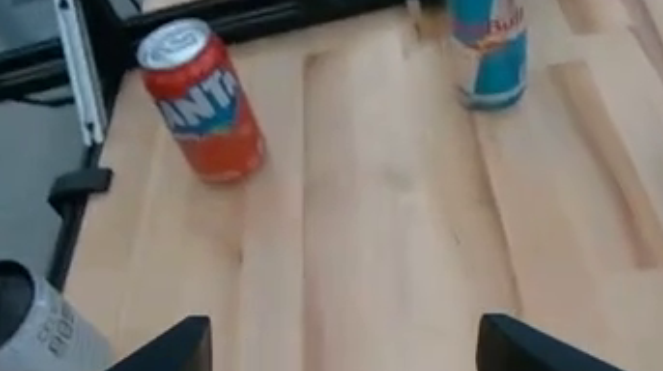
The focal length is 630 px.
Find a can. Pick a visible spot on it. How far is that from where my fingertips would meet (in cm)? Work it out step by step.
Where the fingertips would meet: pixel (355, 336), depth ≈ 10.9 cm
Can: pixel (192, 82), depth ≈ 43.4 cm
Ahead = object depth − fingertip depth = 43.4 − 10.9 = 32.5 cm
Right of the fingertips ≈ -8.2 cm
Down from the fingertips ≈ -12.1 cm
Straight-line distance = √(ahead² + right² + down²) = √(32.5² + (-8.2)² + (-12.1)²) = 35.6 cm
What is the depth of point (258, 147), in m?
0.508
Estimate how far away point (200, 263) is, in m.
0.475
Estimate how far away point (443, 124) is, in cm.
49.6
